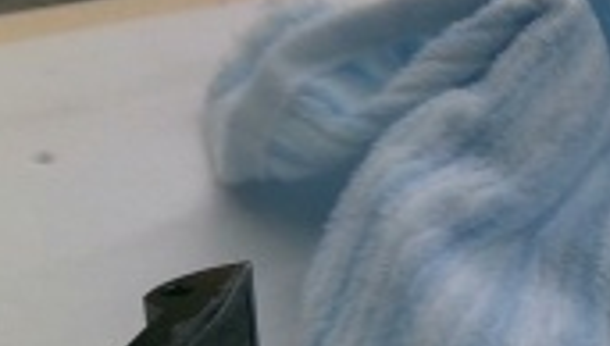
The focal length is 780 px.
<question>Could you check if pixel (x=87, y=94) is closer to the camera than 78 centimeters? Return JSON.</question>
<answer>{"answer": true}</answer>
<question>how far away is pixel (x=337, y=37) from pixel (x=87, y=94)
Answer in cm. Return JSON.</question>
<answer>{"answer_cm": 13.3}</answer>
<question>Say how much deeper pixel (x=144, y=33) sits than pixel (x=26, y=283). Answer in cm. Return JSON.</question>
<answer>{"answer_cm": 14.3}</answer>
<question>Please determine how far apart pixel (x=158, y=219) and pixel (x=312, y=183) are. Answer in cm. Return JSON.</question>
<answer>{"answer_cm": 5.2}</answer>
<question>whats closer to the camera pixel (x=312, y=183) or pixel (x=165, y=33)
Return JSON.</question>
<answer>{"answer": "pixel (x=312, y=183)"}</answer>
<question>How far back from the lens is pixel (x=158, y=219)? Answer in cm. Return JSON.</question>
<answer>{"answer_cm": 25.7}</answer>
